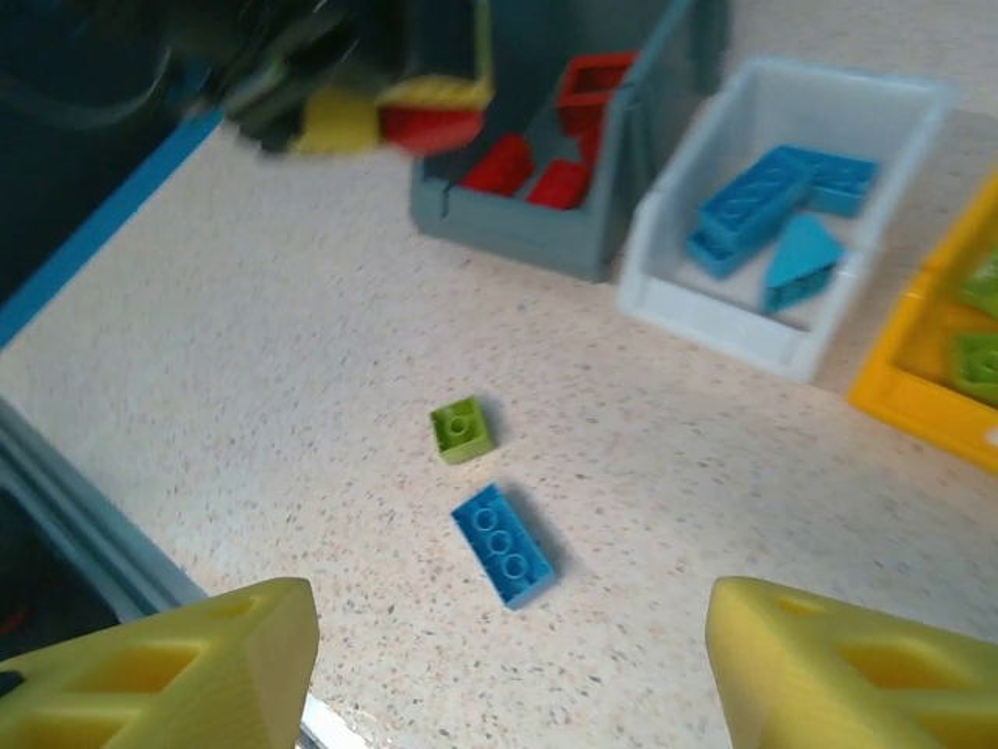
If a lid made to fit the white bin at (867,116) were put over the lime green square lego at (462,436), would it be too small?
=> no
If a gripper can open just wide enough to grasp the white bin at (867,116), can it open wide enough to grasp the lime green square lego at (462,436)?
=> yes
